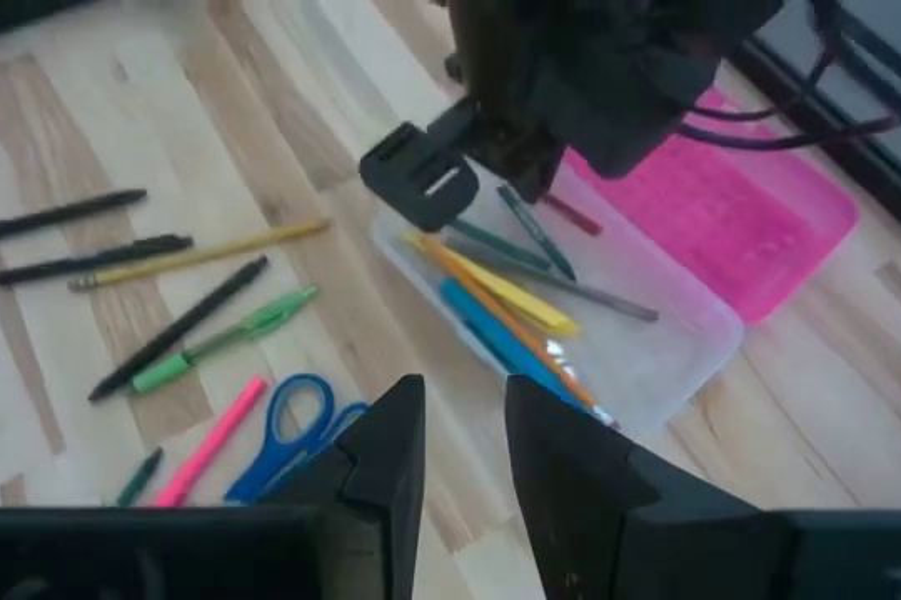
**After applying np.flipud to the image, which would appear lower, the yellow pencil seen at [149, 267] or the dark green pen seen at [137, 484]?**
the yellow pencil

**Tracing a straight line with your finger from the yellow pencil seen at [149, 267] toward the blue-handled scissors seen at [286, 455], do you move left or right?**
right

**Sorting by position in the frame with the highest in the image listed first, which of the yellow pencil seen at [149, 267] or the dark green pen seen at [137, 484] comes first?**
the yellow pencil

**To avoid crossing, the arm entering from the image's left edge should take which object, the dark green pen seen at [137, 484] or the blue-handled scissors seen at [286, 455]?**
the dark green pen

